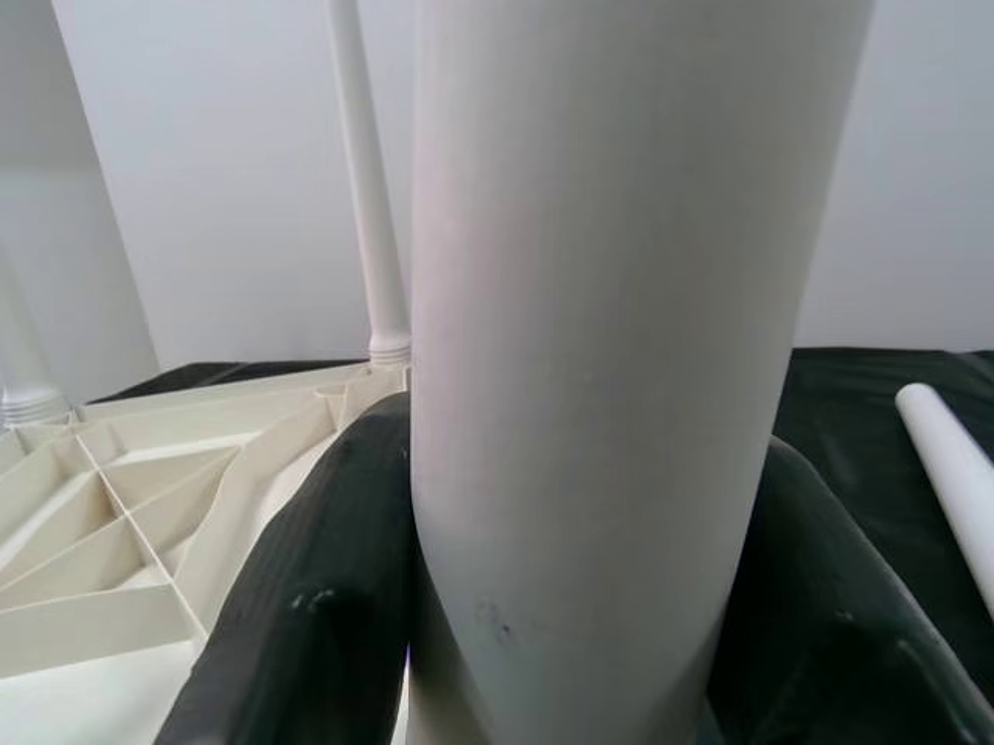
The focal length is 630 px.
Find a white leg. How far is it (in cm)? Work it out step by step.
Location: (556, 430)
Opposite edges: (415, 369), (782, 374)
Apparent size = √((782 - 415)² + (374 - 369)²) = 367 px
Real size ≈ 3.4 cm
Distance from the camera = focal length · real size / apparent size = 630 · 3.4 / 367 = 5.8 cm
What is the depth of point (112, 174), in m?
0.83
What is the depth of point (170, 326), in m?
0.87
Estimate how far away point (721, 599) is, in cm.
6.3
